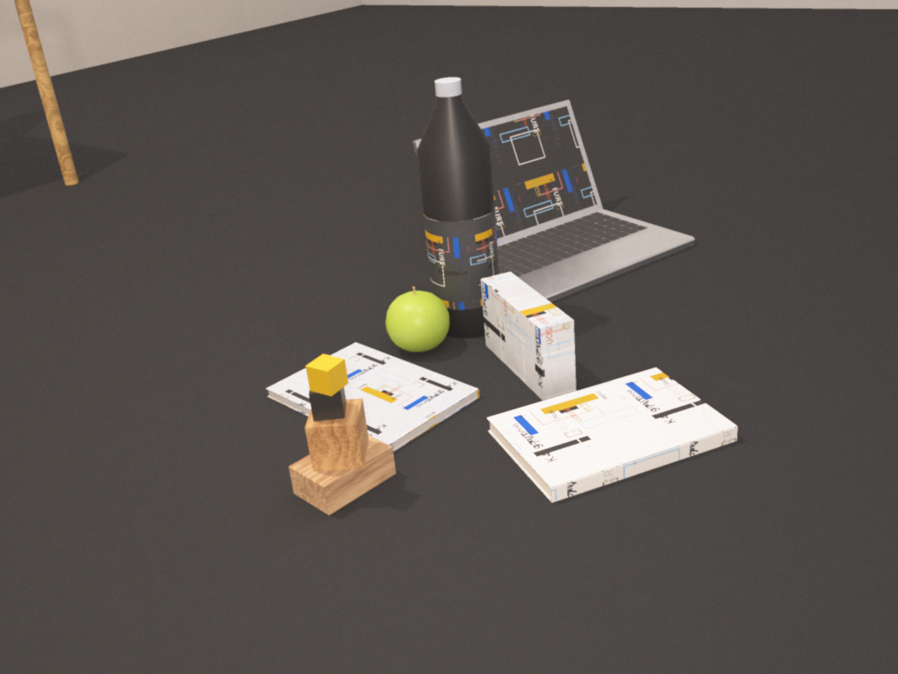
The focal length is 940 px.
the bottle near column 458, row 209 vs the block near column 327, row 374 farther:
the bottle
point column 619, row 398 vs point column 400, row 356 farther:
point column 400, row 356
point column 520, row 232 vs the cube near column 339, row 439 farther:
point column 520, row 232
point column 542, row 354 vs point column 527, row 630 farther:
point column 542, row 354
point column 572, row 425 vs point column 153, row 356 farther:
point column 153, row 356
